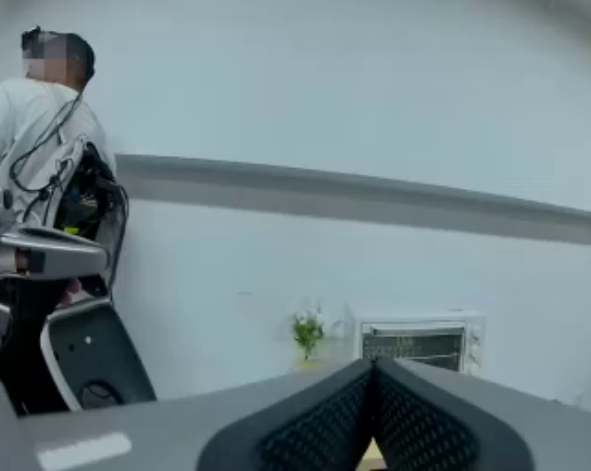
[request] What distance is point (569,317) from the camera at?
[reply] Looks like 100.6 cm.
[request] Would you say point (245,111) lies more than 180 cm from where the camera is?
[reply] no
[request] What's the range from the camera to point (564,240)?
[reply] 104.8 cm, roughly.
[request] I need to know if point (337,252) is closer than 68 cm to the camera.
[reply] no
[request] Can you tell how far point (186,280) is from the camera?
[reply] 123.0 cm from the camera.
